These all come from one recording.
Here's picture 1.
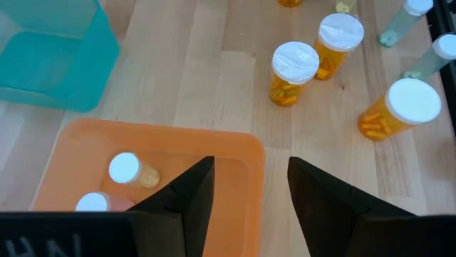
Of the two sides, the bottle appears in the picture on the right.
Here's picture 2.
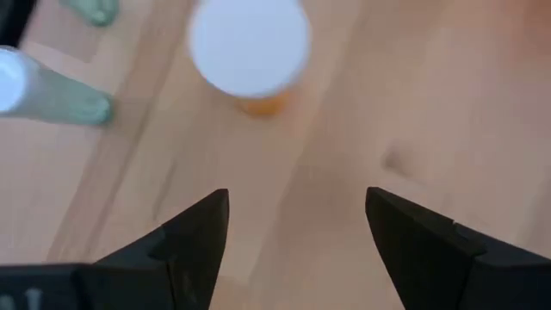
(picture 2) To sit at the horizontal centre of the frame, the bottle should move right.
